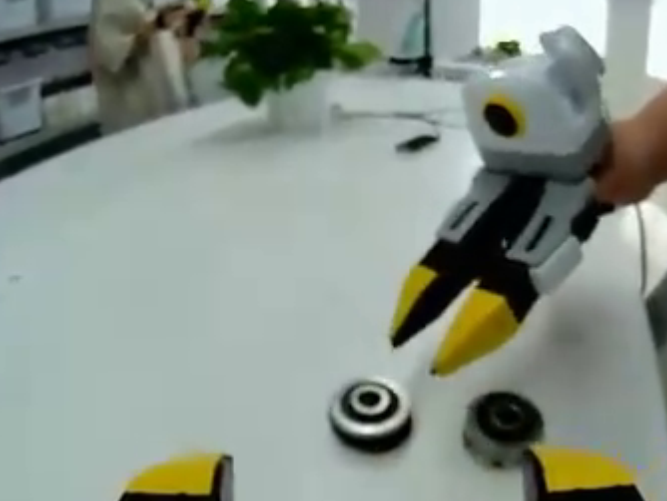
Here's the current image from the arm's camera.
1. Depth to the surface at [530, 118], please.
199 millimetres.
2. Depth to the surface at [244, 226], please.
457 millimetres.
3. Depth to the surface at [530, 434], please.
180 millimetres.
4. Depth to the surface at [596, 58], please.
178 millimetres.
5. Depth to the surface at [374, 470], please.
191 millimetres.
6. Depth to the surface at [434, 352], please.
266 millimetres.
